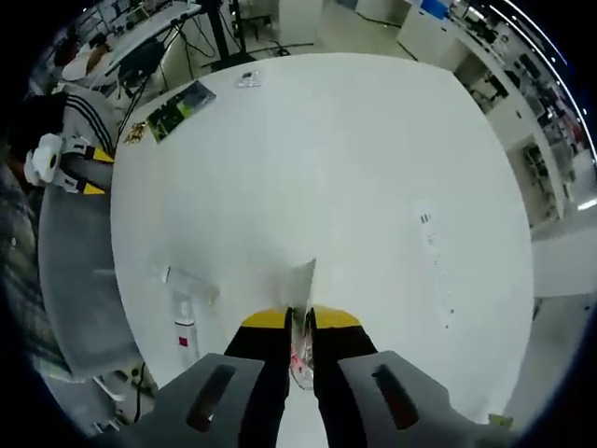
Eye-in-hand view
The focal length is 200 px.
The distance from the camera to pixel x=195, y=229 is 27.6cm.
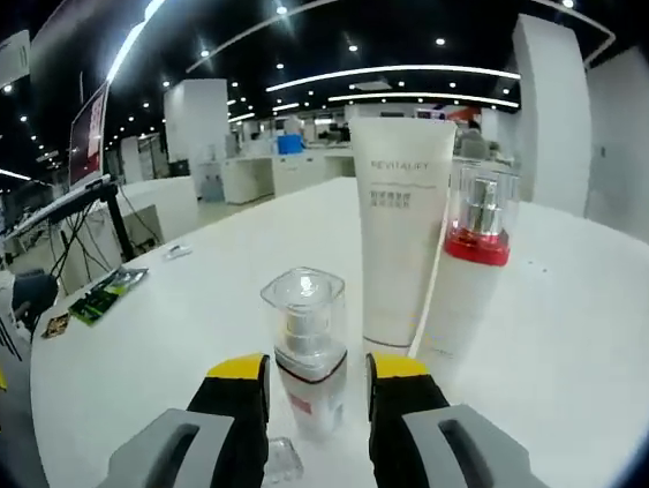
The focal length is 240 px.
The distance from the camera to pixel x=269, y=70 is 403.3cm.
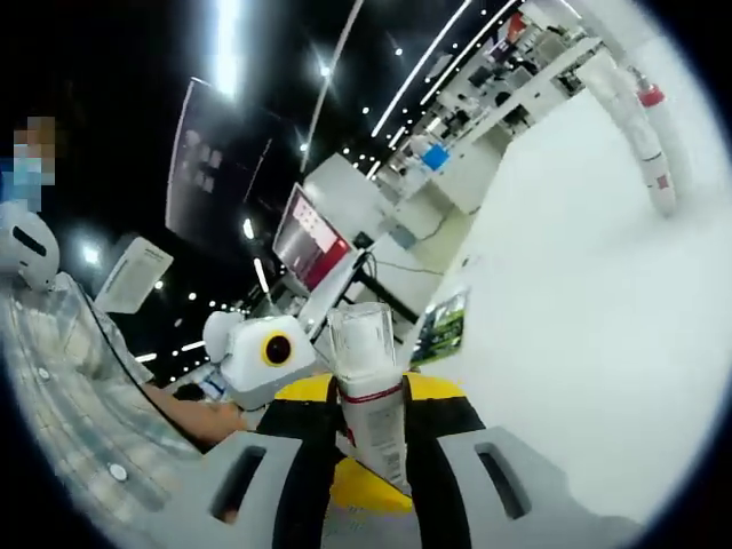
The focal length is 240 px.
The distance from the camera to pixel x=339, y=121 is 399.1cm.
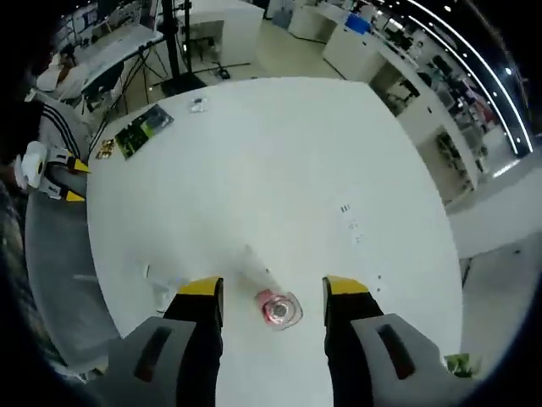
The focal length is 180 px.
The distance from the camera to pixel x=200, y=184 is 34.2cm.
